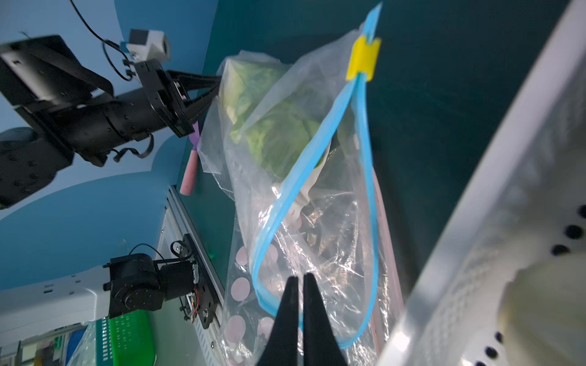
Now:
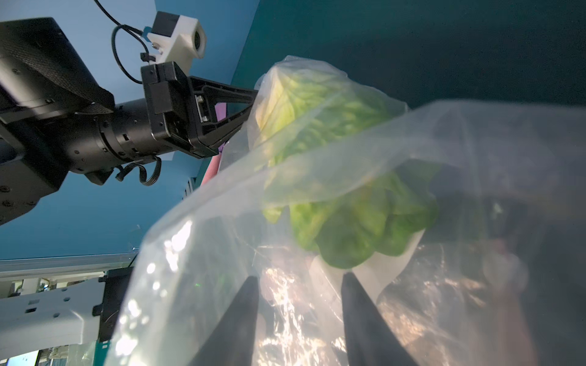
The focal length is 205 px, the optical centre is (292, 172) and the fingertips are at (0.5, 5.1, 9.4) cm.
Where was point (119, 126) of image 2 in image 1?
[119, 110]
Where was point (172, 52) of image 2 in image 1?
[149, 55]
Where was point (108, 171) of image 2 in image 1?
[105, 155]
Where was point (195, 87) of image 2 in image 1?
[173, 76]
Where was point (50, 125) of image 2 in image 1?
[60, 117]
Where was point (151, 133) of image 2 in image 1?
[150, 106]
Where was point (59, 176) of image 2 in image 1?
[70, 155]
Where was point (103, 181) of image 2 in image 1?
[103, 163]
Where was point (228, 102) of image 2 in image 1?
[197, 88]
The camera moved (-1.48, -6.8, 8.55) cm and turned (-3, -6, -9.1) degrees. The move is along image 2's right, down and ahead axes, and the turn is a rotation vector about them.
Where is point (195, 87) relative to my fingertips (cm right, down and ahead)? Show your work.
Same point in image 1: (173, 76)
Lens distortion: small, but non-square pixels can throw off triangulation
Estimated depth ≈ 20.4 cm
Right of the camera ≈ -9.6 cm
Down from the camera ≈ -7.9 cm
Offset = (right, down, depth) - fingertips = (-9.6, -7.9, 20.4) - (0.5, 5.1, 9.4) = (-10.1, -13.0, 11.0) cm
Between the fingers? no
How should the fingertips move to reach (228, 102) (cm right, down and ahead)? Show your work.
Same point in image 1: (197, 88)
Lens distortion: small, but non-square pixels can throw off triangulation
Estimated depth ≈ 21.3 cm
Right of the camera ≈ -6.6 cm
Down from the camera ≈ -6.8 cm
Offset = (right, down, depth) - fingertips = (-6.6, -6.8, 21.3) - (0.5, 5.1, 9.4) = (-7.1, -11.9, 11.9) cm
Between the fingers? no
